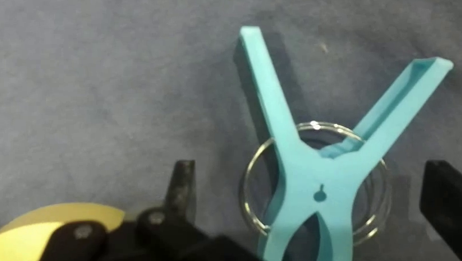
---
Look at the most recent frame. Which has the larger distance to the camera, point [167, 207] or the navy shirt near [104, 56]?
the navy shirt near [104, 56]
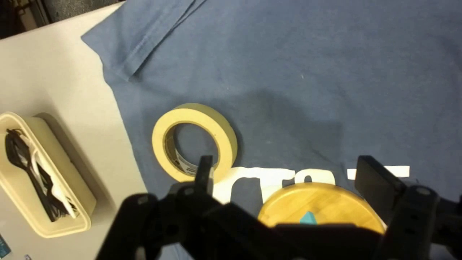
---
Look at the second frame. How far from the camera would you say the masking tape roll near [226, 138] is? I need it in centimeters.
32.5 centimetres
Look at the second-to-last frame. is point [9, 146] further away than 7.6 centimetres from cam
yep
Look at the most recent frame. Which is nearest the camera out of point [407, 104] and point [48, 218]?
point [407, 104]
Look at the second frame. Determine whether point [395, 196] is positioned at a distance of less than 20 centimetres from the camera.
yep
